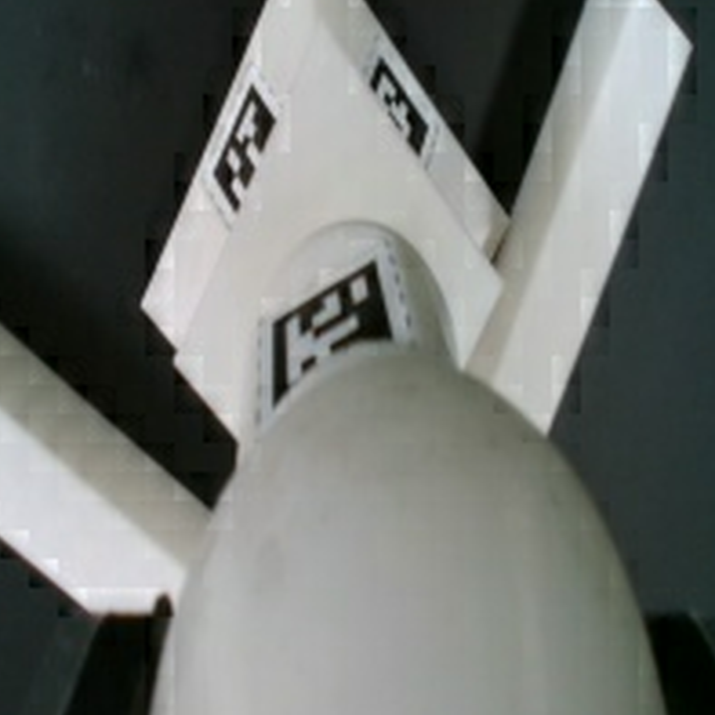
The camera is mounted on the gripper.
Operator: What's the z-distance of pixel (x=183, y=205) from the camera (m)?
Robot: roughly 0.189 m
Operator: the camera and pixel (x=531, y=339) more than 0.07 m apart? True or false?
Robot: true
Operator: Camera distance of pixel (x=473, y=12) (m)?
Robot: roughly 0.191 m
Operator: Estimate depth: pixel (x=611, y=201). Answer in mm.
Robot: roughly 172 mm
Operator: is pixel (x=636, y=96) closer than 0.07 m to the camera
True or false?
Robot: false
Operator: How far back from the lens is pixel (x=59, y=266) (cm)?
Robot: roughly 18.8 cm
